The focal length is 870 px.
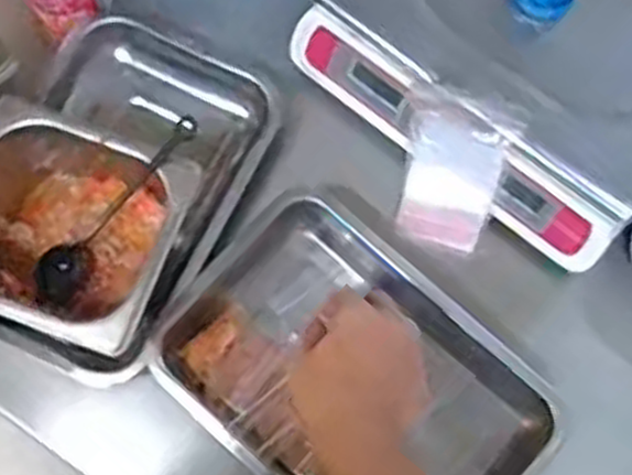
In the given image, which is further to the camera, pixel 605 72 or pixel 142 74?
pixel 142 74

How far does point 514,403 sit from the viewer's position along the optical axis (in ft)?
2.395

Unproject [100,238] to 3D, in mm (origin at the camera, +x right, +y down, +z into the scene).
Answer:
(-180, 1, 734)

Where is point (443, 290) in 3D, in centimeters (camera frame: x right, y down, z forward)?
(11.4, 4.7, 78.2)

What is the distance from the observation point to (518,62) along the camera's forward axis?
72.4 cm

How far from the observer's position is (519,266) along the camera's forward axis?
2.530 feet

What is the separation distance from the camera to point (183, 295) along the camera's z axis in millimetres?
715

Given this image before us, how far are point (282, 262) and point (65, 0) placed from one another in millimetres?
294

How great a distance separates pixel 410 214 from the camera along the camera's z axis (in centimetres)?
76.2

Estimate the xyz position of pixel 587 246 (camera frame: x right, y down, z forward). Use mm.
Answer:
(223, 7, 710)

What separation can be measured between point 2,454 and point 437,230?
3.574 ft

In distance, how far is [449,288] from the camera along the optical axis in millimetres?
782

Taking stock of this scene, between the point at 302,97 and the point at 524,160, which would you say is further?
the point at 302,97

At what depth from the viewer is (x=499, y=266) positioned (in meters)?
0.775

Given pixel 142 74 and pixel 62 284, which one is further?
pixel 142 74

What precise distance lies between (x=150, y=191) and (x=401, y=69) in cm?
23.3

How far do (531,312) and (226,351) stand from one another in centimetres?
26.9

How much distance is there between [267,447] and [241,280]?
155mm

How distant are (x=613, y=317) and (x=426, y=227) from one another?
17.8cm

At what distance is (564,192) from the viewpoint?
2.312ft

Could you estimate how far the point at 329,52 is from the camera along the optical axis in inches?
30.18
